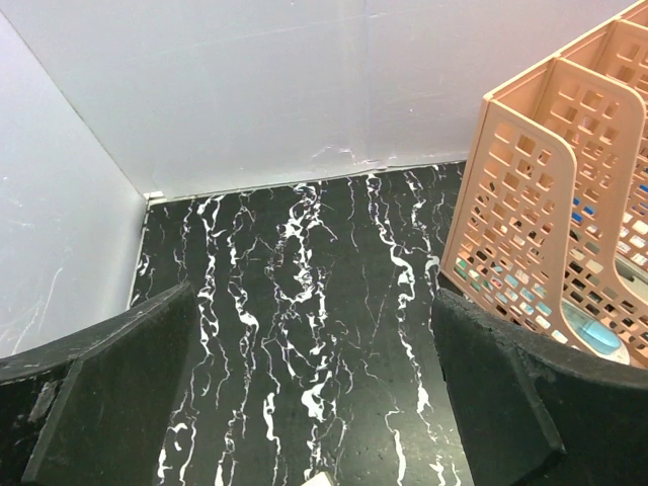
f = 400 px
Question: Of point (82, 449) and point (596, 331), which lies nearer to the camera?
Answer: Point (82, 449).

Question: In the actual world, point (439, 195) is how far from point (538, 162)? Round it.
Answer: 30 cm.

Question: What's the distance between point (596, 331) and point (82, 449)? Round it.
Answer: 49 cm.

